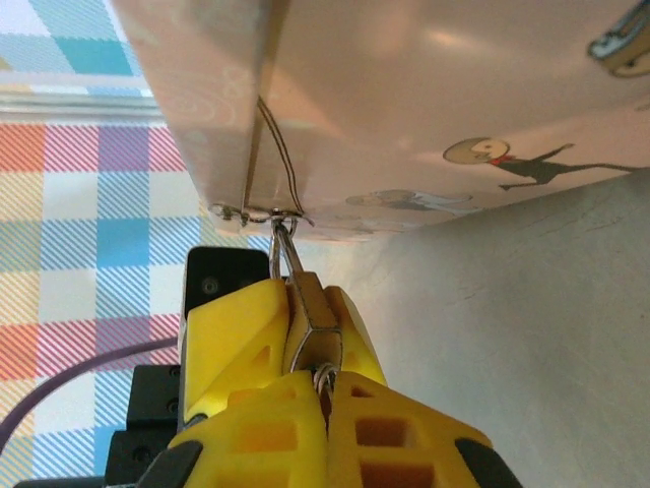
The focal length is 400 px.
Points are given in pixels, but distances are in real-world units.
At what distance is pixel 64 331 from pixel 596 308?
759mm

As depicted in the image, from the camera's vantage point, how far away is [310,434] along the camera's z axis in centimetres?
6.5

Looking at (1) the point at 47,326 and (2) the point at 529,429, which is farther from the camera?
(1) the point at 47,326

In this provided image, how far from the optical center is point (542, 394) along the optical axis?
5.32 inches

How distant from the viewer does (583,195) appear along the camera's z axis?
0.382 feet

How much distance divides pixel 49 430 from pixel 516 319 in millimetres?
751

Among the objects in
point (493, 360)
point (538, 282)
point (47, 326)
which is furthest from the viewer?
point (47, 326)

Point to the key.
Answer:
(325, 379)

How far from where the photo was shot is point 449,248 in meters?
0.191

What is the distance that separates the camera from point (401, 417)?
0.070 metres

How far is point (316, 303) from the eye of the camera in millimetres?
97

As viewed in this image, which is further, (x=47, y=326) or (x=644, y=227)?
(x=47, y=326)

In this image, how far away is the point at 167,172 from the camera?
29.22 inches

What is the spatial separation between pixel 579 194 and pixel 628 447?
70 mm

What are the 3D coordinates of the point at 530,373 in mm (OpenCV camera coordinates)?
(75, 46, 141)

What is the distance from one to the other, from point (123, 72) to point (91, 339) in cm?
44.8

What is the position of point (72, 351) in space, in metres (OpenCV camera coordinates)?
(-0.413, 0.177, 0.660)

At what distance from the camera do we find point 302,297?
0.323 ft
